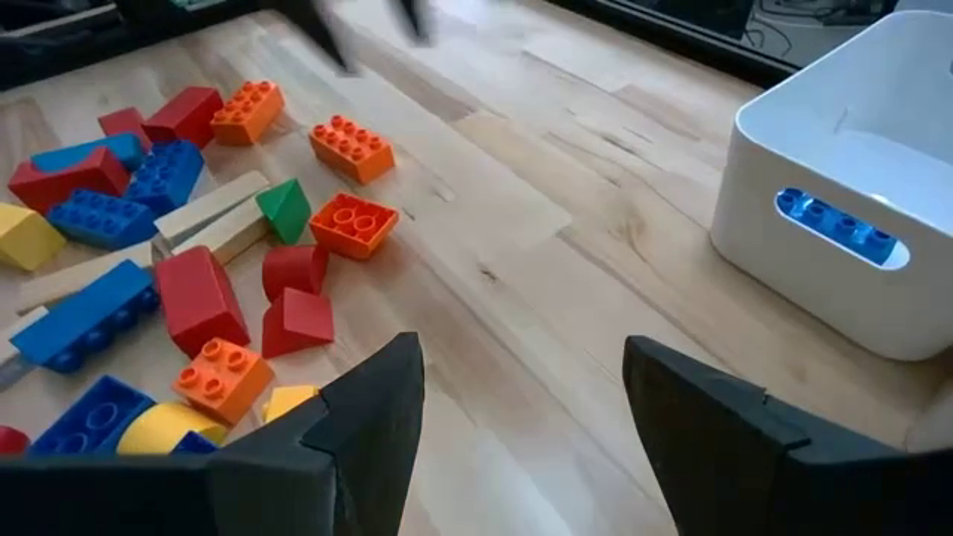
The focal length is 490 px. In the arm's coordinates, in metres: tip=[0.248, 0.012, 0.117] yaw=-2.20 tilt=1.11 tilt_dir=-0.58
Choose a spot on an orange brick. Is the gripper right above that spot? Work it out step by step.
Orange brick: at (227, 377)
Spot straight below the gripper: (539, 521)
Error right in the picture ≈ -0.147 m
Error up in the picture ≈ 0.060 m
Picture right, in the arm's axes = (cos(yaw), sin(yaw)) = (cos(-2.20), sin(-2.20)) = (-0.589, -0.808)
Picture up, in the arm's axes = (-sin(yaw), cos(yaw)) = (0.808, -0.589)
Move = error right * picture right + error up * picture up = -0.147 * (-0.589, -0.808) + 0.060 * (0.808, -0.589) = (0.135, 0.083) m
Goal = tip + move = (0.248, 0.012) + (0.135, 0.083) = (0.383, 0.095) m
Length of the move = sqrt(0.135^2 + 0.083^2) = 0.158 m
Lined up (within 0.02 m)? 0.158 >= 0.02, so no
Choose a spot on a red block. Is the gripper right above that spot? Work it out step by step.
Red block: at (200, 304)
Spot straight below the gripper: (539, 521)
Error right in the picture ≈ -0.169 m
Error up in the picture ≈ 0.097 m
Picture right, in the arm's axes = (cos(yaw), sin(yaw)) = (cos(-2.20), sin(-2.20)) = (-0.589, -0.808)
Picture up, in the arm's axes = (-sin(yaw), cos(yaw)) = (0.808, -0.589)
Move = error right * picture right + error up * picture up = -0.169 * (-0.589, -0.808) + 0.097 * (0.808, -0.589) = (0.178, 0.079) m
Goal = tip + move = (0.248, 0.012) + (0.178, 0.079) = (0.426, 0.091) m
Length of the move = sqrt(0.178^2 + 0.079^2) = 0.195 m
Lined up (within 0.02 m)? 0.195 >= 0.02, so no
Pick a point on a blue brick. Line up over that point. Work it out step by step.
Blue brick: at (70, 334)
Spot straight below the gripper: (539, 521)
Error right in the picture ≈ -0.234 m
Error up in the picture ≈ 0.083 m
Picture right, in the arm's axes = (cos(yaw), sin(yaw)) = (cos(-2.20), sin(-2.20)) = (-0.589, -0.808)
Picture up, in the arm's axes = (-sin(yaw), cos(yaw)) = (0.808, -0.589)
Move = error right * picture right + error up * picture up = -0.234 * (-0.589, -0.808) + 0.083 * (0.808, -0.589) = (0.205, 0.140) m
Goal = tip + move = (0.248, 0.012) + (0.205, 0.140) = (0.453, 0.152) m
Length of the move = sqrt(0.205^2 + 0.140^2) = 0.248 m
Lined up already (within 0.02 m)? 0.248 >= 0.02, so no
